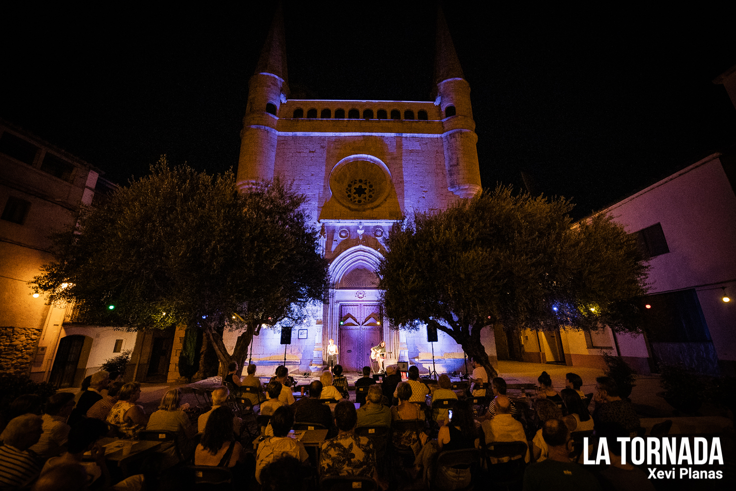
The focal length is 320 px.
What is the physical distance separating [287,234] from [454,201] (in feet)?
34.0

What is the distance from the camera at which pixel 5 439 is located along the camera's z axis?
278 cm

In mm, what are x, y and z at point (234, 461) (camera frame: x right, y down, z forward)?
(-1347, 2173, 3176)

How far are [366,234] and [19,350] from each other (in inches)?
599

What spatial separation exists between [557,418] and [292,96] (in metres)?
26.3

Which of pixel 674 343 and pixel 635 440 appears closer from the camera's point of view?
pixel 635 440

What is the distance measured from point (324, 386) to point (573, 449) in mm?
4080

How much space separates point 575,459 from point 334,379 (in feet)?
16.8

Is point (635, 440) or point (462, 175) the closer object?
point (635, 440)

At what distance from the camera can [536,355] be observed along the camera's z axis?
74.6 ft

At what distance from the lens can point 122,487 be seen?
265cm

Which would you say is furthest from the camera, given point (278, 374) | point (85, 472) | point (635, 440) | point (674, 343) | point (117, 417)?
point (674, 343)

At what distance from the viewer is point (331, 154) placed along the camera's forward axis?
61.5 feet

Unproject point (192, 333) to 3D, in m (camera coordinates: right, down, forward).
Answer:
(-9.72, 4.87, 17.42)

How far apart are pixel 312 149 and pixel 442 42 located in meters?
11.9

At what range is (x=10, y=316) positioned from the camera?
12.4 m

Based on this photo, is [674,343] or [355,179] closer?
[674,343]

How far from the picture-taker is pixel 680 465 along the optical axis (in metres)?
3.64

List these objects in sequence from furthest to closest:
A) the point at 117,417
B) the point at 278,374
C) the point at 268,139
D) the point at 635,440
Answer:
1. the point at 268,139
2. the point at 278,374
3. the point at 117,417
4. the point at 635,440

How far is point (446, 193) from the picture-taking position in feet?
59.0

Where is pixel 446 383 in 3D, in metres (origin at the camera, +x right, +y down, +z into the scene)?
(1.41, 2.46, 5.62)

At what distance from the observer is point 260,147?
1773 centimetres

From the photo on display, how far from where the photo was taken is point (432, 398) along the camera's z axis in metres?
5.34
